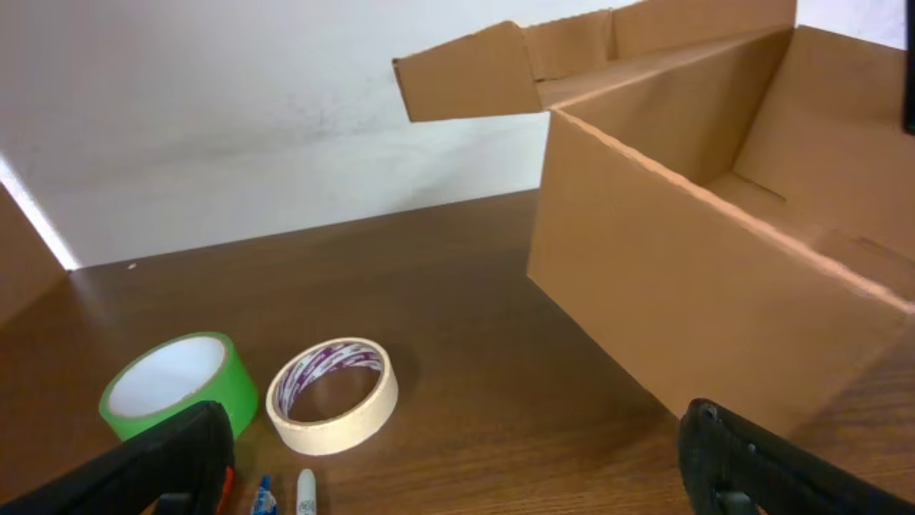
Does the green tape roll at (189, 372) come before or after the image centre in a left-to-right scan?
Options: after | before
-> before
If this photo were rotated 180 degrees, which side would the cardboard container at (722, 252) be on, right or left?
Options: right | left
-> left
